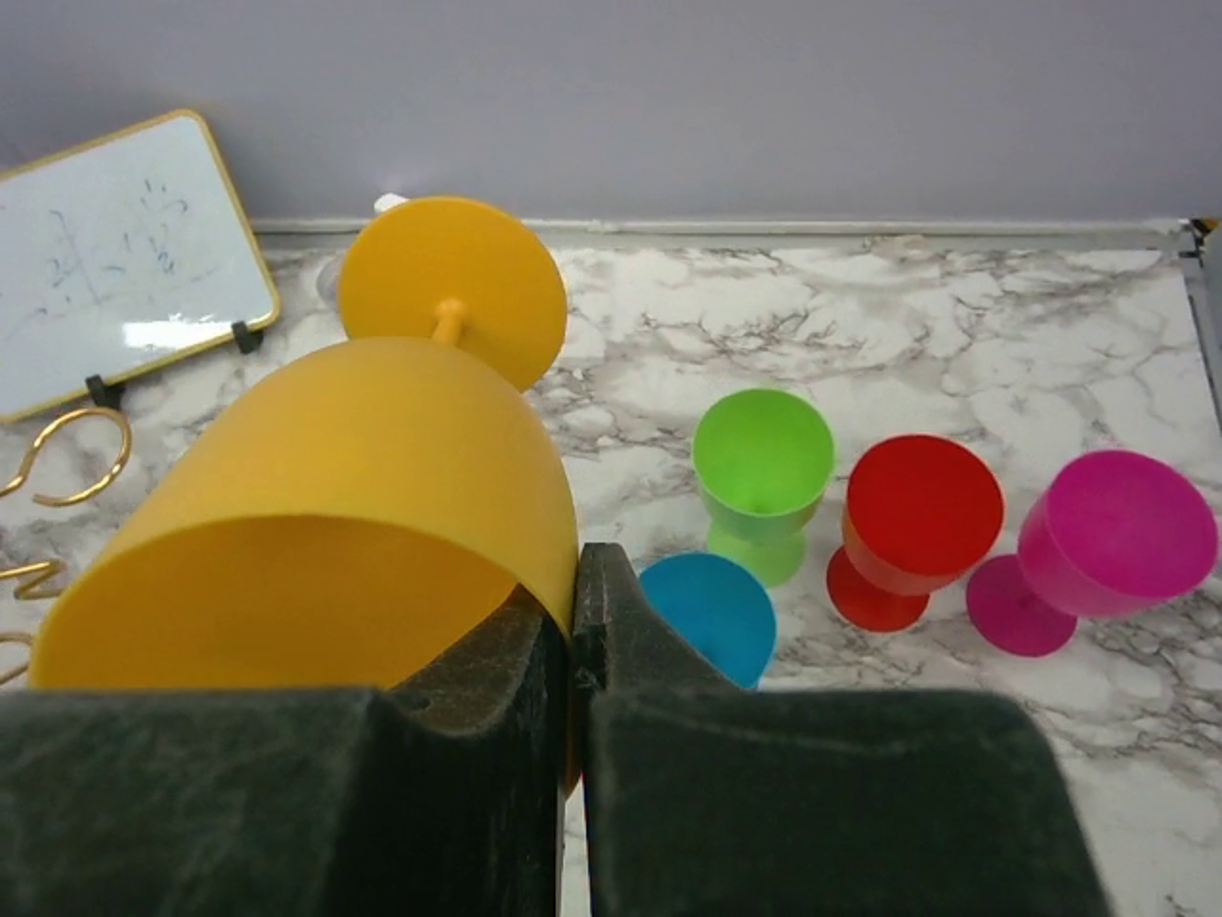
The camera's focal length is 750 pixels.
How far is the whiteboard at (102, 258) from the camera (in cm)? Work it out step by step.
Physical size ≈ 21.0 cm
Opposite edges: (64, 154), (144, 370)
Size in the image = √((144 - 64)² + (370 - 154)²) = 230 px
Depth = focal length · physical size / size in the image = 750 · 21.0 / 230 = 68.5 cm
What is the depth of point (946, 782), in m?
0.03
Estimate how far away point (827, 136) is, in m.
0.63
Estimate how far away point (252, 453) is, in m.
0.11
